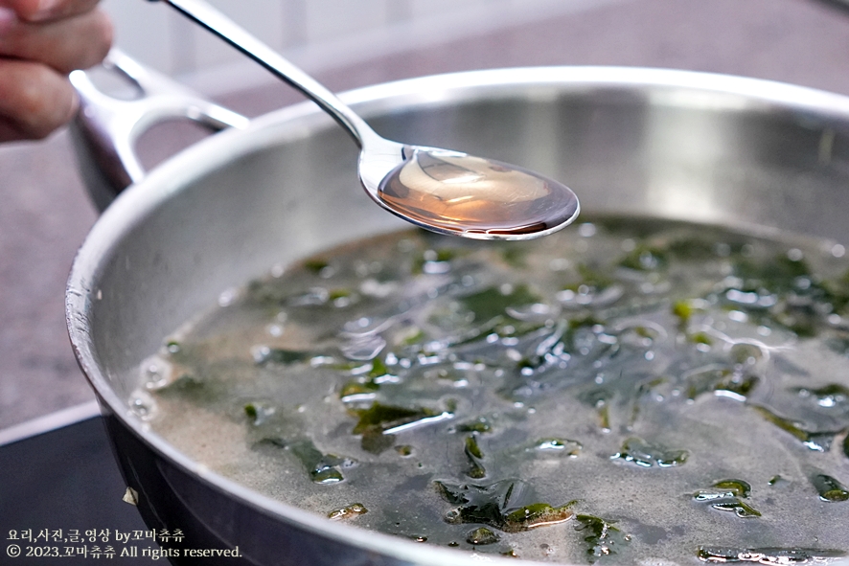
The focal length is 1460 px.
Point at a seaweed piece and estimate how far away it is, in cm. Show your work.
Pixel: (500, 506)
Opposite edges: (442, 496), (571, 515)
Apparent size = sqrt((571 - 442)^2 + (515 - 496)^2) = 130 px
Real size ≈ 3.6 cm
Depth = focal length * real size / apparent size = 1460 * 3.6 / 130 = 40.4 cm
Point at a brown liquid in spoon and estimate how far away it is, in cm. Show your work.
Pixel: (475, 195)
Opposite edges: (381, 182), (577, 209)
Apparent size = sqrt((577 - 381)^2 + (209 - 182)^2) = 198 px
Real size ≈ 5.9 cm
Depth = focal length * real size / apparent size = 1460 * 5.9 / 198 = 43.5 cm
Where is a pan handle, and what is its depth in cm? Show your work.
Pixel: (129, 123)
Opposite edges: (78, 155), (191, 90)
Apparent size = sqrt((191 - 78)^2 + (155 - 90)^2) = 130 px
Real size ≈ 4.3 cm
Depth = focal length * real size / apparent size = 1460 * 4.3 / 130 = 48.3 cm
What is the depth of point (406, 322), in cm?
48.9
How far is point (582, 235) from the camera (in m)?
0.55
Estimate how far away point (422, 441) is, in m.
0.43
